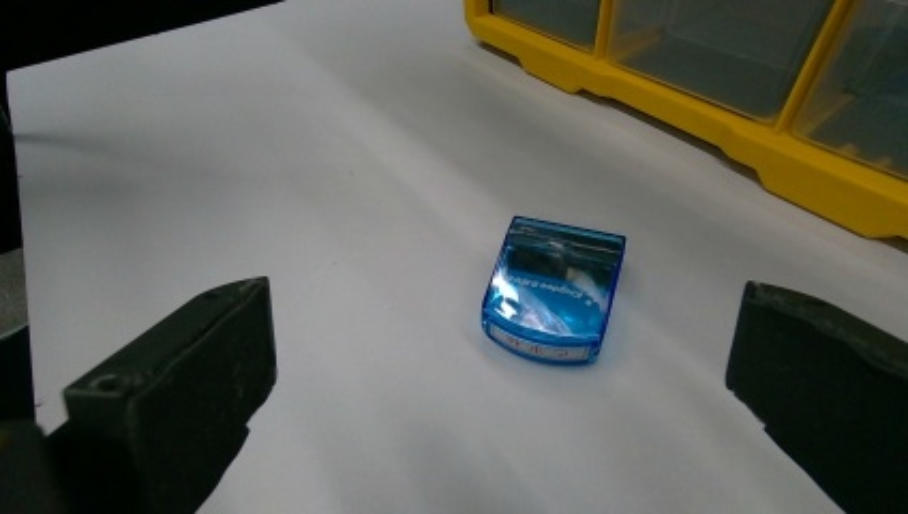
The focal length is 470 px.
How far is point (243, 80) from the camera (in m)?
0.386
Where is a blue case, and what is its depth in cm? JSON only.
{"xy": [555, 290], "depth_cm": 18.0}
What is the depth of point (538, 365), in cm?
18.1
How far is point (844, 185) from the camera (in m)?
0.207
